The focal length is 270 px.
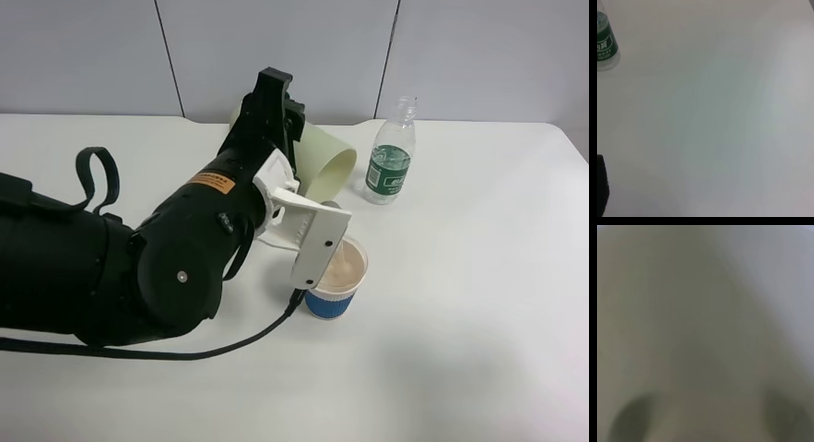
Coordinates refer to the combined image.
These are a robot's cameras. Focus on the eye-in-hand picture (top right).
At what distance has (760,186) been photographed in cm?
34.2

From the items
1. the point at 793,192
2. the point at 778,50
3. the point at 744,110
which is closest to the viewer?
the point at 793,192

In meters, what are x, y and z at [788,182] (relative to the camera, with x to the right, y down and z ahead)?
(0.106, 0.093, 0.345)

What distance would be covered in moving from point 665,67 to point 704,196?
9.11 inches

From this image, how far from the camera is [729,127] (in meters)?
0.40

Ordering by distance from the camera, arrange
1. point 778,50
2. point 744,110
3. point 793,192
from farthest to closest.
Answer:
point 778,50
point 744,110
point 793,192

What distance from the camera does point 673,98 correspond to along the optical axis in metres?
0.43

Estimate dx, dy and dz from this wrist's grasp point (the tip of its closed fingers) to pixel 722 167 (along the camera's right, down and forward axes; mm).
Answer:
(13, 47, 238)

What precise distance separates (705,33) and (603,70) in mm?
197

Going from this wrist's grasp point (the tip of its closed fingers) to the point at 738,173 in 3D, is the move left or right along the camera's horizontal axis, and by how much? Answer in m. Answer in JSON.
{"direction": "right", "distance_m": 0.035}

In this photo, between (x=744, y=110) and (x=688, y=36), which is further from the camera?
(x=688, y=36)

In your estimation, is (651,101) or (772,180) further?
(651,101)

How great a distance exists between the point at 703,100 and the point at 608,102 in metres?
0.15

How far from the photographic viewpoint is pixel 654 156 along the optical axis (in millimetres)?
368

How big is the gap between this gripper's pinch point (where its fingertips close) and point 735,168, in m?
0.24

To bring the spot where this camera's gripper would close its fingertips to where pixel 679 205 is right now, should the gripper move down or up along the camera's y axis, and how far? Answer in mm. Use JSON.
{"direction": "down", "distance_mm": 85}

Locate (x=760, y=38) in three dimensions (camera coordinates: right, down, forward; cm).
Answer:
(10.4, -13.1, 51.2)

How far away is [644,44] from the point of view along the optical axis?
505mm

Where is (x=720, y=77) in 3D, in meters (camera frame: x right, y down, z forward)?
(0.025, -0.052, 0.454)

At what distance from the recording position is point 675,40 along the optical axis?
51.0cm

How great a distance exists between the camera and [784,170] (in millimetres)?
355

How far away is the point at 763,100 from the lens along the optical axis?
425 millimetres

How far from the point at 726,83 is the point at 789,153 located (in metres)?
0.15

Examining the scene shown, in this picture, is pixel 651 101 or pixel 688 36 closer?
pixel 651 101

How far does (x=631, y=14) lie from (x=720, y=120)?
312mm

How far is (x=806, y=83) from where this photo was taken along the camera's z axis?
1.458 feet

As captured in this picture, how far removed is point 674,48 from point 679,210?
0.950 feet
